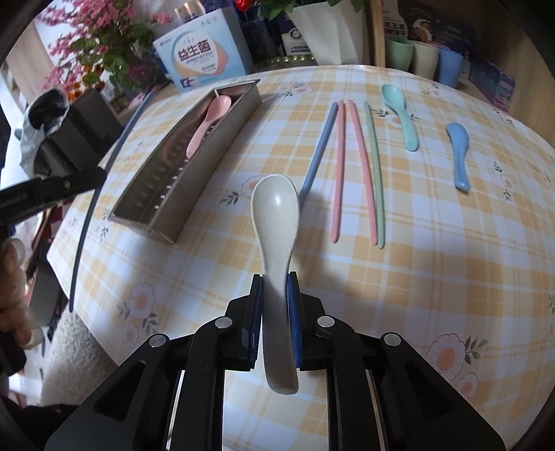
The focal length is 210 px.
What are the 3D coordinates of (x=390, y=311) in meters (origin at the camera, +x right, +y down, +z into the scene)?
(0.081, 0.056, 0.127)

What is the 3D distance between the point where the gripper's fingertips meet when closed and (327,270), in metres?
0.047

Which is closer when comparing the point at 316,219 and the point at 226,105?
the point at 316,219

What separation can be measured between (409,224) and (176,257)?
0.703 feet

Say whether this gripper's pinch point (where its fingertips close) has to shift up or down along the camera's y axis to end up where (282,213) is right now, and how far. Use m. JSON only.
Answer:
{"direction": "up", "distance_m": 0.048}

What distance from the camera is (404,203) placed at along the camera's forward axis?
165mm

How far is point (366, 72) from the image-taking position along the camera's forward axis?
0.305 meters

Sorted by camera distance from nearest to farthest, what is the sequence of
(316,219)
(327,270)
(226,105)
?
(327,270), (316,219), (226,105)

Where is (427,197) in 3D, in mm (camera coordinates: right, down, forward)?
(144, -31, 162)

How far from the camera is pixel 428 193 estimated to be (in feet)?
0.536

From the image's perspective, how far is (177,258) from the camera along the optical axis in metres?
0.192

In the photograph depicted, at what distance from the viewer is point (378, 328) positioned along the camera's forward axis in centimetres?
12.3

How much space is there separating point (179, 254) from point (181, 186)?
0.067 meters

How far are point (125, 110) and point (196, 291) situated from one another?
1.231 m

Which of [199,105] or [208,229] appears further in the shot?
[199,105]

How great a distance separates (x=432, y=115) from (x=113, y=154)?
0.404m

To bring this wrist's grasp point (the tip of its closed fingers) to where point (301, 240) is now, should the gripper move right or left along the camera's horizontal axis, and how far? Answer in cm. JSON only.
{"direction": "right", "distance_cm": 2.1}

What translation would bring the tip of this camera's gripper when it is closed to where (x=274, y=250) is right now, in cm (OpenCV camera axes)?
(0.0, -2.5, 0.1)

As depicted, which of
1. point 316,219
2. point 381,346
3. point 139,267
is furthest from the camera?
point 139,267

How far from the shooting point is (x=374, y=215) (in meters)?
0.166

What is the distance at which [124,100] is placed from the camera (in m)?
0.854

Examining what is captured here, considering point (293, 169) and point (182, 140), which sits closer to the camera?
point (293, 169)

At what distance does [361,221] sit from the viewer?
0.548 ft

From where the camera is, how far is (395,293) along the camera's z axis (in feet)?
0.432

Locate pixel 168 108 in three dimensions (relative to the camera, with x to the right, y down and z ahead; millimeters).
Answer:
(-277, -322, 449)

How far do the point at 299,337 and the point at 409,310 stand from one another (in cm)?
10.5

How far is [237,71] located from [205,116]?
31.9 centimetres
